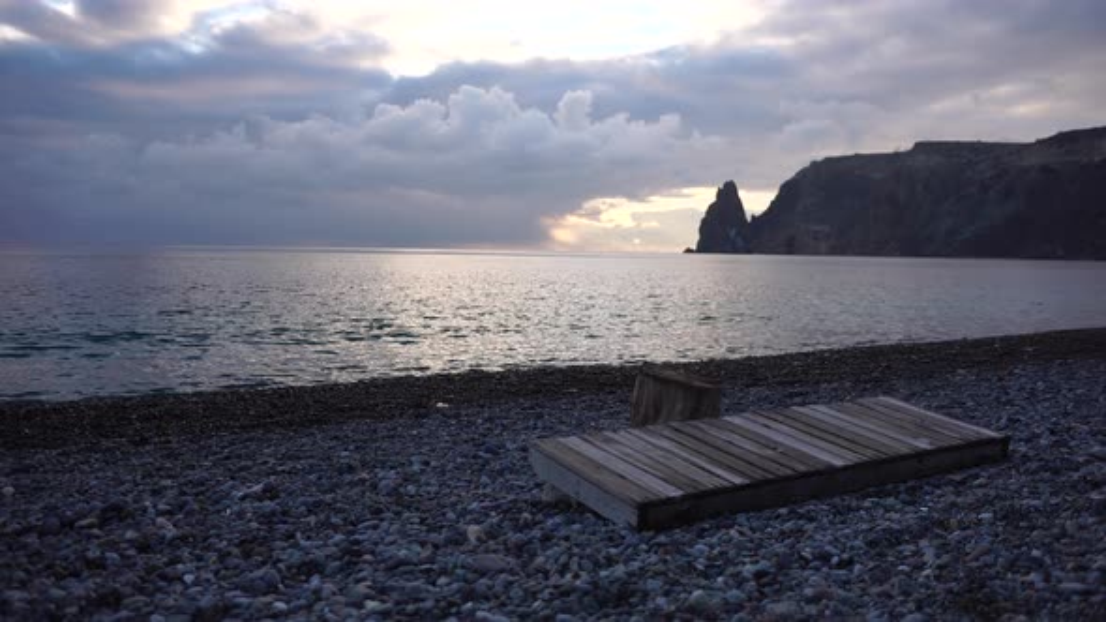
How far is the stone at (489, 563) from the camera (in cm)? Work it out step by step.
Opposite edges: (469, 563), (514, 563)
Actual size ≈ 36.9 cm
Size in the image = 514 - 469 = 45 px
Focal length ≈ 790 px
Depth = focal length × actual size / size in the image = 790 × 36.9 / 45 = 647.8 cm
